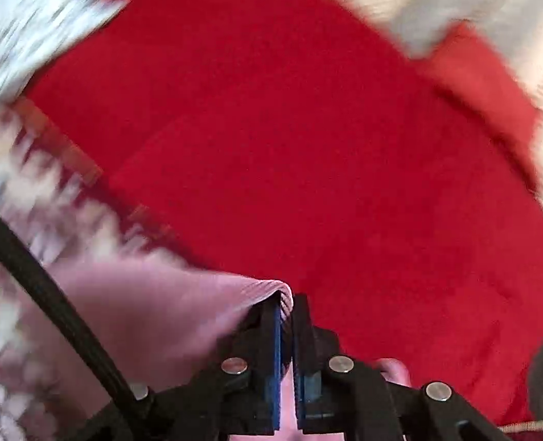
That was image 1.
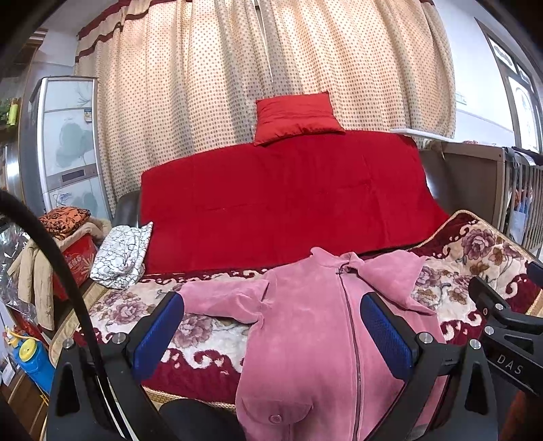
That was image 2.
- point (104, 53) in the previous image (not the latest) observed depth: 41.2cm
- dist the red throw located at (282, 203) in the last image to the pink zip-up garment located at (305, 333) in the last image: 51.4cm
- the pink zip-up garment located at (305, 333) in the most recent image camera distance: 37.6cm
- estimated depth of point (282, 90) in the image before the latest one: 46.5cm
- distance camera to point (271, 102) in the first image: 46.1cm
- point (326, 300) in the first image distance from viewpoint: 45.8cm
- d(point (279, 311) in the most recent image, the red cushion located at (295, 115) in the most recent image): 84.4cm
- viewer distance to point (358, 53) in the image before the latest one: 49.4cm
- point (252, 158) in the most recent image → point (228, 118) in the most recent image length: 36.7cm
